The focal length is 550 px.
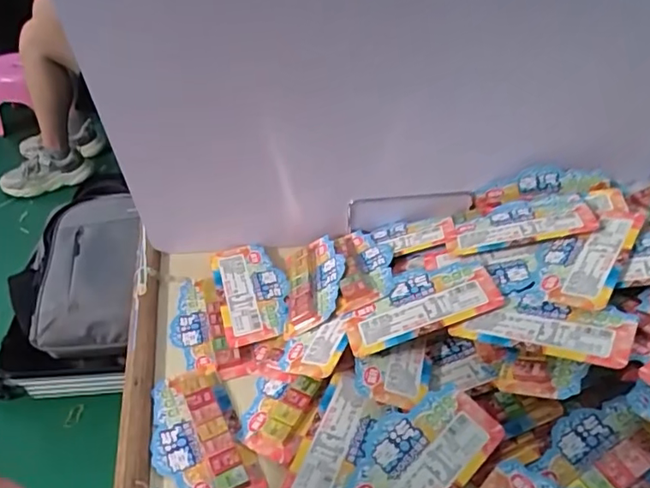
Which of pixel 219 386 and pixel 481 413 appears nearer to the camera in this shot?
pixel 481 413

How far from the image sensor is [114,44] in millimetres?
473

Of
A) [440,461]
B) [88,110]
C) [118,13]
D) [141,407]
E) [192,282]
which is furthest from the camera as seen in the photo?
[88,110]

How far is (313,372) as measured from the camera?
50.3 cm

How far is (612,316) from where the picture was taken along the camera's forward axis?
44.7cm

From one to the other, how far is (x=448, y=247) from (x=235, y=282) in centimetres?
24.3

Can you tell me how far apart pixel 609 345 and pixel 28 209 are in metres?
1.83

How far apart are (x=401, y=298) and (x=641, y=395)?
0.701ft

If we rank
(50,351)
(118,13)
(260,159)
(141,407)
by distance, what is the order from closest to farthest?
(118,13), (141,407), (260,159), (50,351)

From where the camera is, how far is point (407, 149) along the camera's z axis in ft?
1.77

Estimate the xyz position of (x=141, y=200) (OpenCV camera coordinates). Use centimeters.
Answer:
(-25.5, -6.0, 76.4)

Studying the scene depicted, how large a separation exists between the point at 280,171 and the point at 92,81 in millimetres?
218

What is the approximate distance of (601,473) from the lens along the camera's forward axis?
43.4cm

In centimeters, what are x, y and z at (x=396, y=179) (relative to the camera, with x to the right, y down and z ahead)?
(7.8, -7.1, 59.5)

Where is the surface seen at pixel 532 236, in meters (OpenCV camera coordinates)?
(0.206, -0.007, 0.541)

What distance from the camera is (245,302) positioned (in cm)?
60.6

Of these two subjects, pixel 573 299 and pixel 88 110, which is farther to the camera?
pixel 88 110

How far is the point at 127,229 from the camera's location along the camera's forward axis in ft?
4.44

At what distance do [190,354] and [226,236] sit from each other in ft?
0.76

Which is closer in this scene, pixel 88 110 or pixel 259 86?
pixel 259 86

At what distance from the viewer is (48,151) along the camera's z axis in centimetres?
186.6

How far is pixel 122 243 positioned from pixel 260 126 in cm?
97.8

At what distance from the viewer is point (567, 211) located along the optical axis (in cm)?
55.4
